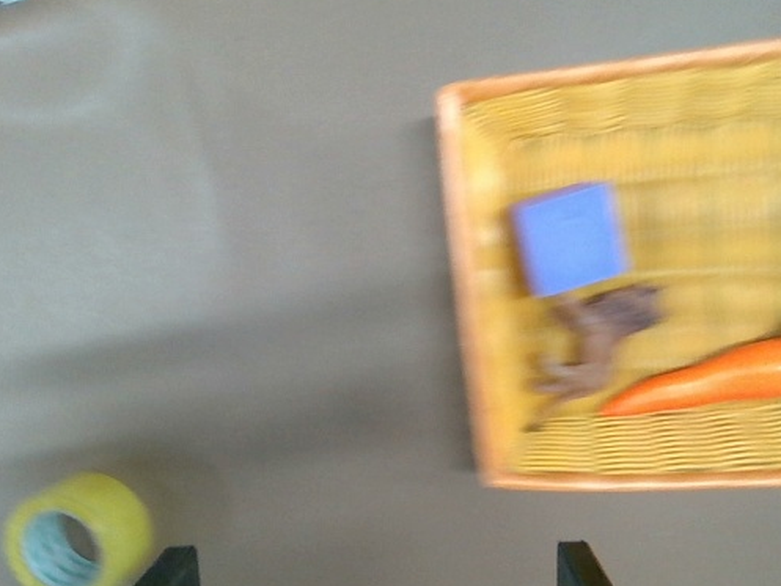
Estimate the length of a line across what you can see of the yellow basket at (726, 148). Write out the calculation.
Real span ≈ 28.1 cm
Opposite edges: (678, 54), (687, 486)
Span in pixels = √((687 - 678)² + (486 - 54)²) = 432 px
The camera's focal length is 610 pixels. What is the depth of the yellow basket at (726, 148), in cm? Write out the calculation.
Distance from the camera = focal length · real span / span in pixels = 610 · 28.1 / 432 = 39.7 cm
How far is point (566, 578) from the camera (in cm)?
13.9
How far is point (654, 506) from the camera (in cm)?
48.2
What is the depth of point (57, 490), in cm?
53.9
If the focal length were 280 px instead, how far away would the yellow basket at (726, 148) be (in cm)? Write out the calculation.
Distance from the camera = focal length · real span / span in pixels = 280 · 28.1 / 432 = 18.2 cm
